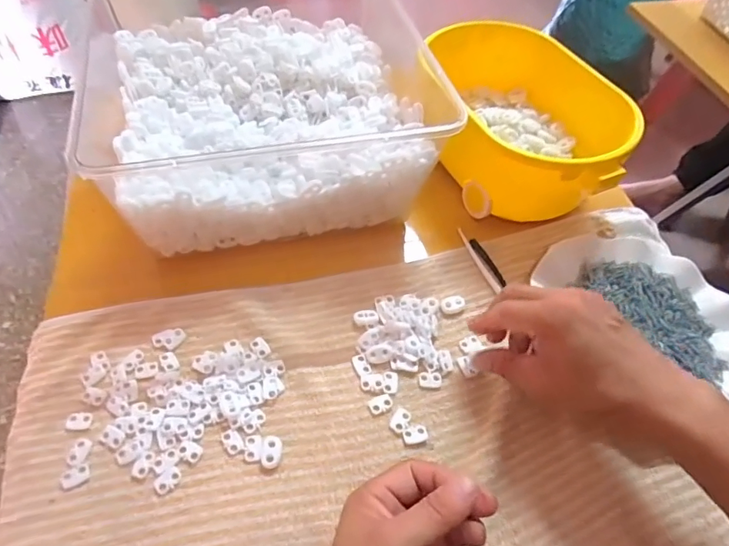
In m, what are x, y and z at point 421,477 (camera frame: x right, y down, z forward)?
(0.035, 0.129, 0.310)

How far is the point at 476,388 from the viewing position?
1.312 ft

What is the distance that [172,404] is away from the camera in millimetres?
368

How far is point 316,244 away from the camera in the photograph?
525 millimetres

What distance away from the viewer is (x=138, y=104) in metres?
0.465

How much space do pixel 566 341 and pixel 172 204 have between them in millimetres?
304

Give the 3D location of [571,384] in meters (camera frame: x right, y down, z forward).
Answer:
(0.134, 0.072, 0.325)

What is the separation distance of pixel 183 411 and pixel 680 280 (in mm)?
454

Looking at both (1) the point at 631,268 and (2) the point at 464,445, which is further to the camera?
(1) the point at 631,268

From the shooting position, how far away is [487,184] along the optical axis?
473mm

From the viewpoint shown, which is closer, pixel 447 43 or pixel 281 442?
pixel 281 442

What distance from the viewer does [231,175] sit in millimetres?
426

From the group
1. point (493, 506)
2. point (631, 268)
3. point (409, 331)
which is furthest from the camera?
point (631, 268)

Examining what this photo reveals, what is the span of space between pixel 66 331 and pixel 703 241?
4.624 ft

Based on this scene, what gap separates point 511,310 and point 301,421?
179 mm

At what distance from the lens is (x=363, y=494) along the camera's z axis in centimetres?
30.4

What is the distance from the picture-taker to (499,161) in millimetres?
441

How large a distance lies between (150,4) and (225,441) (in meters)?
1.396

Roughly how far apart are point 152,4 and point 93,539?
143.6 centimetres

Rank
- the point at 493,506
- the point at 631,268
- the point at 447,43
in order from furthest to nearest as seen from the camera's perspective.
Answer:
the point at 447,43 > the point at 631,268 > the point at 493,506

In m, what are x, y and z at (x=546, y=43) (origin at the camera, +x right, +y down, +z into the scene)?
(0.196, -0.248, 0.526)

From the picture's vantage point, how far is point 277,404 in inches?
14.97

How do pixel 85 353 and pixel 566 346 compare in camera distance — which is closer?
pixel 566 346
